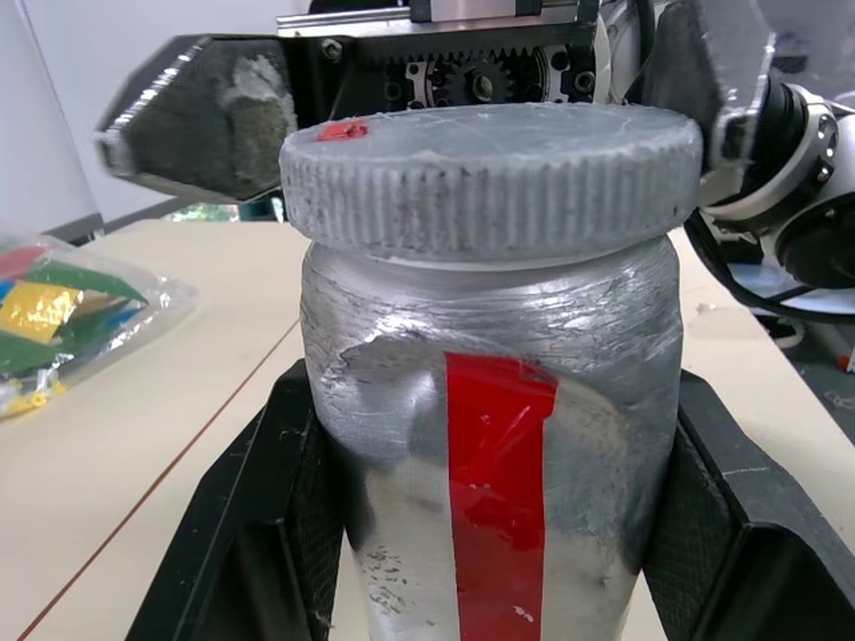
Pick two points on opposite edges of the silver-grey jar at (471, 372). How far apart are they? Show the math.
Actual span ~ 4.6 cm
Opposite edges: (307, 372), (679, 372)
Apparent span = 679 - 307 = 372 px
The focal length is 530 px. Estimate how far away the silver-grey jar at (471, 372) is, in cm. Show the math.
Distance from the camera = focal length * actual span / apparent span = 530 * 4.6 / 372 = 6.6 cm
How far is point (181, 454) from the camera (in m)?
0.30
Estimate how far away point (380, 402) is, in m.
0.06
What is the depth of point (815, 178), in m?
0.22
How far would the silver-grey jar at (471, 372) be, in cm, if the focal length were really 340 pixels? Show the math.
Distance from the camera = focal length * actual span / apparent span = 340 * 4.6 / 372 = 4.2 cm
